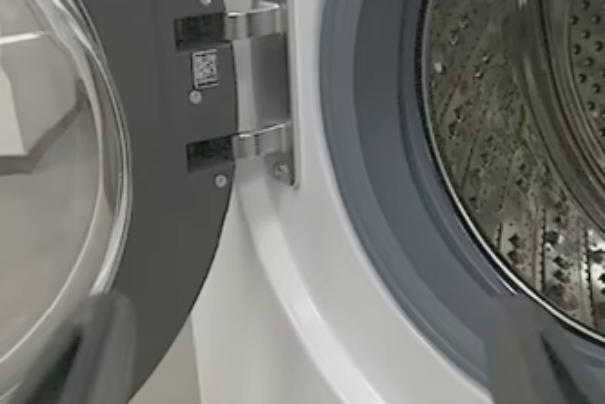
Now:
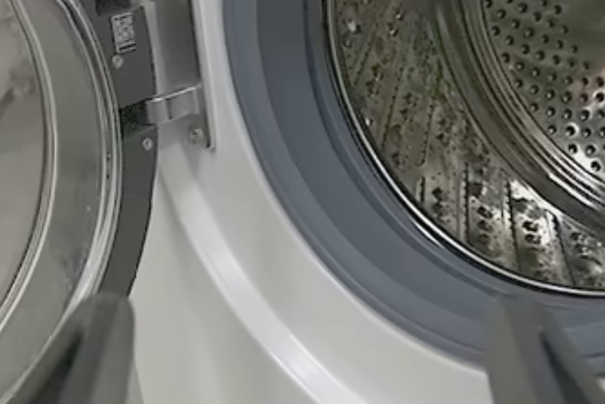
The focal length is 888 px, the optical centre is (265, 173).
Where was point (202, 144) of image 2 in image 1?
[286, 180]
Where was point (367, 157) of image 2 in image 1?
[450, 201]
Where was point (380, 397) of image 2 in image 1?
out of view
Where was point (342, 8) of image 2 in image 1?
[435, 51]
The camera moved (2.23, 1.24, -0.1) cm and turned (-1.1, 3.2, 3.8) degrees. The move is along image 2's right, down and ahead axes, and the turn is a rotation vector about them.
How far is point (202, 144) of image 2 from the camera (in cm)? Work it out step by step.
Match in image 1: (286, 180)
Lens distortion: small
With the camera's turn undone = (286, 180) rotated by (1.1, -3.2, -3.8) degrees = (236, 163)
Shift in x = 236 - 202 = 34 px
Pixels from centre = 236 - 265 = -29 px
Depth = (focal length × move right - pixels from centre × move ahead) / shift = (888 × 2.23 - (-29) × (-0.1)) / 34 = (1980.24 - 2.9) / 34 = 1977.34 / 34 = 58.2 cm
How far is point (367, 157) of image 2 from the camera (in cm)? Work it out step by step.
Match in image 1: (450, 201)
Lens distortion: small
With the camera's turn undone = (450, 201) rotated by (1.1, -3.2, -3.8) degrees = (400, 173)
Shift in x = 400 - 367 = 33 px
Pixels from centre = 400 - 265 = 135 px
Depth = (focal length × move right - pixels from centre × move ahead) / shift = (888 × 2.23 - 135 × (-0.1)) / 33 = (1980.24 - (-13.5)) / 33 = 1993.74 / 33 = 60.4 cm
